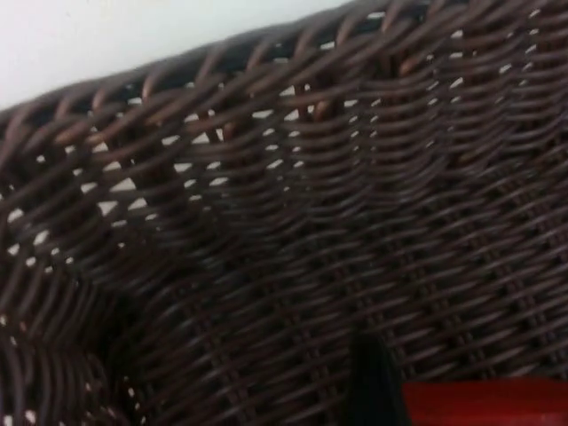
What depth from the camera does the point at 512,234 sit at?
0.567ft

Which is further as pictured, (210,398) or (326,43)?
(210,398)

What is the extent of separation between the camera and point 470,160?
17.7 centimetres

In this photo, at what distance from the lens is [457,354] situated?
0.160m

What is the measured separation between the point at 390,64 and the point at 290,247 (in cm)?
6.2

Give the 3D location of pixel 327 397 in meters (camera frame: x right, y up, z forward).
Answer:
(0.011, -0.049, 0.154)

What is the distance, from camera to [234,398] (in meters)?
0.153

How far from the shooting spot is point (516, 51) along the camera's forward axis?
0.148 metres

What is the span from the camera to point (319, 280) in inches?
6.50

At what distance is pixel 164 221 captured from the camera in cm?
14.9

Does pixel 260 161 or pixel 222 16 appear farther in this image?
pixel 222 16

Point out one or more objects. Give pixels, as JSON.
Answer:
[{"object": "red cube", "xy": [484, 404]}]

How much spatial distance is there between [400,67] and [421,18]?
12mm

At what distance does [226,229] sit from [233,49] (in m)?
0.056

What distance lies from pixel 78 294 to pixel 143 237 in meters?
0.022

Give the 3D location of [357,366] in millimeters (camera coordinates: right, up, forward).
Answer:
(13, -26, 98)

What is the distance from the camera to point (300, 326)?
6.31 inches

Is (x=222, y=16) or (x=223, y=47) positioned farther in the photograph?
(x=222, y=16)
